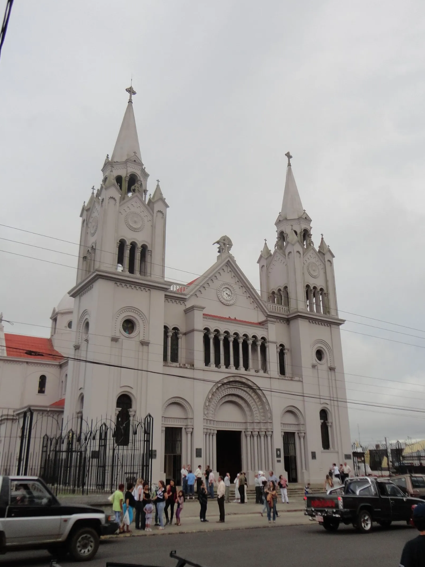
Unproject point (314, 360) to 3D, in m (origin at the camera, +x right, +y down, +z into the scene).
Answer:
(7.71, 5.85, 38.65)

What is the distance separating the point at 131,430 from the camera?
28972 mm

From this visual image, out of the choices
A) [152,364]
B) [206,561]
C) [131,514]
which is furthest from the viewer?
[152,364]

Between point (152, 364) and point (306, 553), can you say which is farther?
point (152, 364)

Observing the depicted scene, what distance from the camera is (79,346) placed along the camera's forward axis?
31730 mm

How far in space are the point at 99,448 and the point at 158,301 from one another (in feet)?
38.9

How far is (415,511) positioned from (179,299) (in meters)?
30.1

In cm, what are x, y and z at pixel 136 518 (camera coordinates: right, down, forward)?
(-263, 818, 1775)

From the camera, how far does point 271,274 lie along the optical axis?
4381 centimetres

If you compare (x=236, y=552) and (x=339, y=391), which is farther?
(x=339, y=391)

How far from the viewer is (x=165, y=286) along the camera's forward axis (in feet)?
108

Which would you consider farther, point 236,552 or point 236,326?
point 236,326

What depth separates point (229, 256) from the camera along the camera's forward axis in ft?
124

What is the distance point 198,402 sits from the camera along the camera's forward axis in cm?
3208

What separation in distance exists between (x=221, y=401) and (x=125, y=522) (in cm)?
1784

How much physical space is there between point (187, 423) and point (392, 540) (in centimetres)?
1856

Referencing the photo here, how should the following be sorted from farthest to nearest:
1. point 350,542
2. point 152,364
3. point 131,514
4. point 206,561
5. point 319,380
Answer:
1. point 319,380
2. point 152,364
3. point 131,514
4. point 350,542
5. point 206,561

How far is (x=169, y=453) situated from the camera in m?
30.9

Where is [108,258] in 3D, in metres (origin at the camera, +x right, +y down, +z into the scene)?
(-6.53, -1.57, 32.01)

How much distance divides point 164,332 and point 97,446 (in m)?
8.81

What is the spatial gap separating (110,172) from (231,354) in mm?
15709

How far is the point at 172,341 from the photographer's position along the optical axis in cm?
3408

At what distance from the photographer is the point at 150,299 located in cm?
3245
